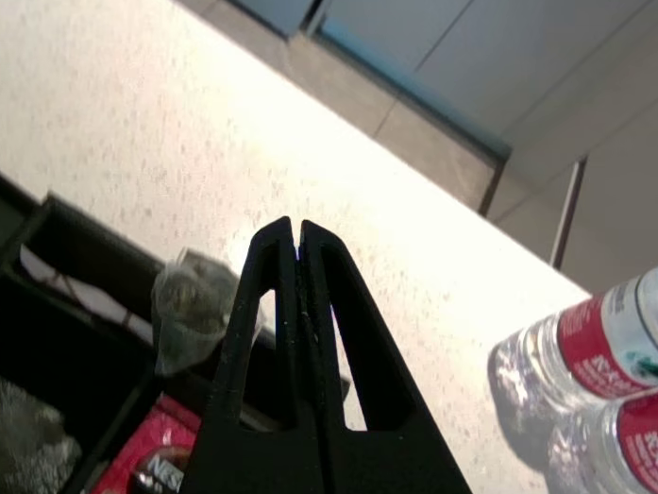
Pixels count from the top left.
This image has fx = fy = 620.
Of the grey-green tea bag at pixel (191, 304) and pixel (211, 210), the camera is farther from pixel (211, 210).
Pixel (427, 336) appears at a camera distance of 422 millimeters.
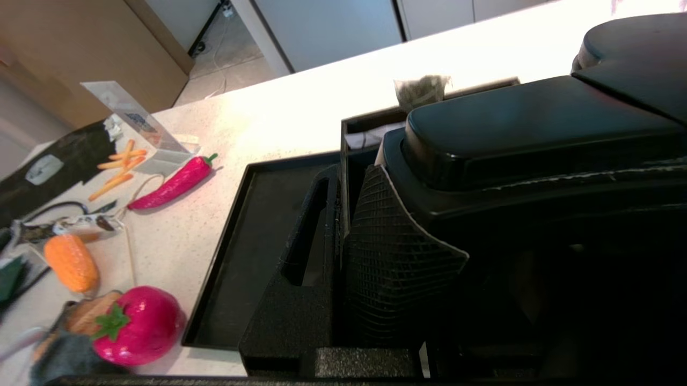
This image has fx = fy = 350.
Of pixel (205, 206) and the tea bag at pixel (423, 91), the camera is farther from pixel (205, 206).
The compartment box at pixel (370, 126) appears at a camera distance of 325 millimeters.
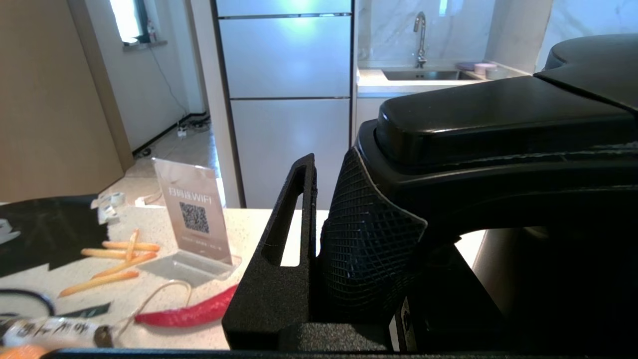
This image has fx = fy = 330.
Of pixel (428, 83) and the WiFi sign at pixel (192, 214), the camera is farther from pixel (428, 83).
Pixel (338, 133) appears at a camera distance of 1765 millimeters.
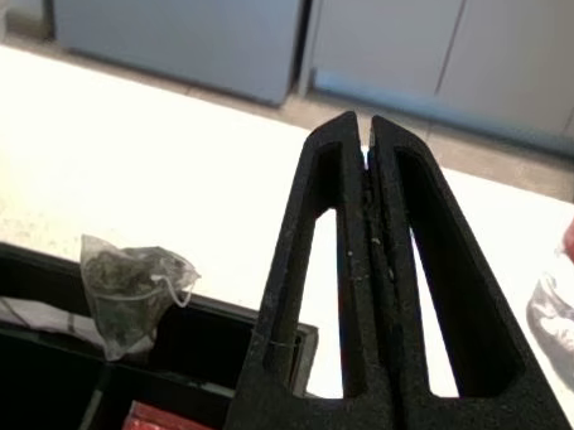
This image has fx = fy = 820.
Of the tea bag at pixel (133, 288) and pixel (216, 267), the camera is farther from pixel (216, 267).
Pixel (181, 318) appears at a camera distance of 352 millimeters.
